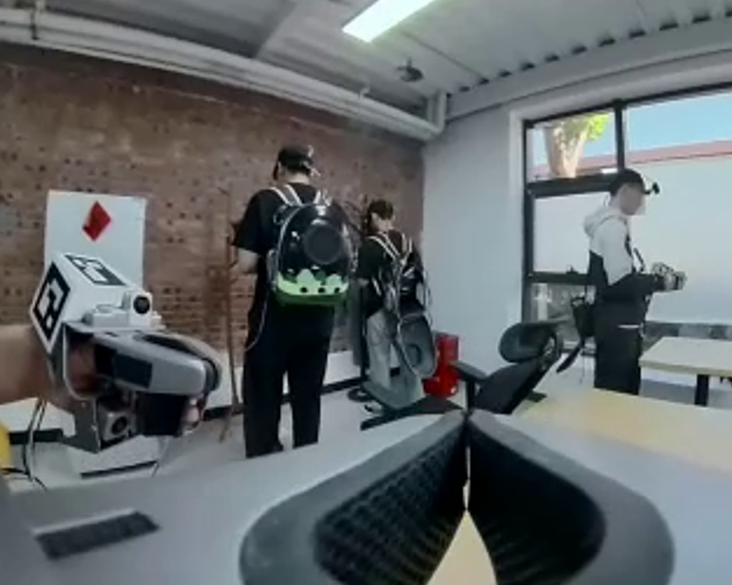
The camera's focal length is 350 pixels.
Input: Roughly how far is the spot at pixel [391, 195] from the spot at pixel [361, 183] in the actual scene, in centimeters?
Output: I'd say 35.8 cm.
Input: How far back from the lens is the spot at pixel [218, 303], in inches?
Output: The spot at pixel [218, 303] sits about 105.0 in away.
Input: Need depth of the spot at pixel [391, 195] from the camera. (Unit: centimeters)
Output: Around 339.0 cm.
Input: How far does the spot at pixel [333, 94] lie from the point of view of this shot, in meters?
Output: Estimated at 2.516 m.
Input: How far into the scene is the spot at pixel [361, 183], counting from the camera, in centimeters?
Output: Roughly 319.3 cm from the viewpoint.
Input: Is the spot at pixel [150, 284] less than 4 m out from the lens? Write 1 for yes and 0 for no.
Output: 1
